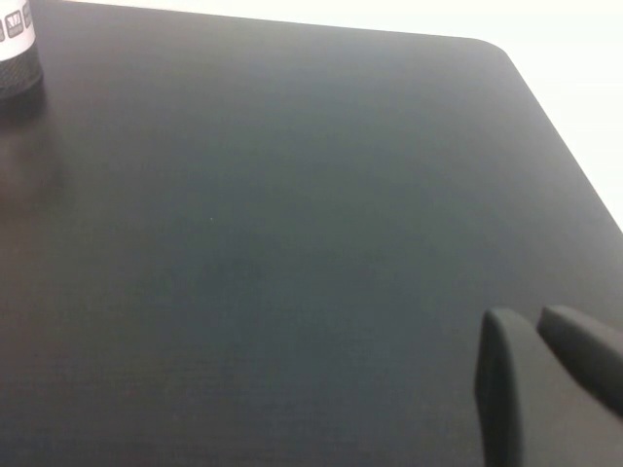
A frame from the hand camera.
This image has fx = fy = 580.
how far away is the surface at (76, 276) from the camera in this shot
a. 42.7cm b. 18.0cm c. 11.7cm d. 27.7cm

d.

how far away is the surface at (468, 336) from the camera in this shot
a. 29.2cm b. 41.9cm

a.

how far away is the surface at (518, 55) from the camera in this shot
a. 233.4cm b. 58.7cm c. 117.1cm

b.

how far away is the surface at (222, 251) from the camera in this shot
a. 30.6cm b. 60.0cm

a.

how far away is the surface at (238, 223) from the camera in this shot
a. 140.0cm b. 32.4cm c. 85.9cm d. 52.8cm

b.

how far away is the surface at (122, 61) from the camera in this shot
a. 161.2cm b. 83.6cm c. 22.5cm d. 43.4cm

d.

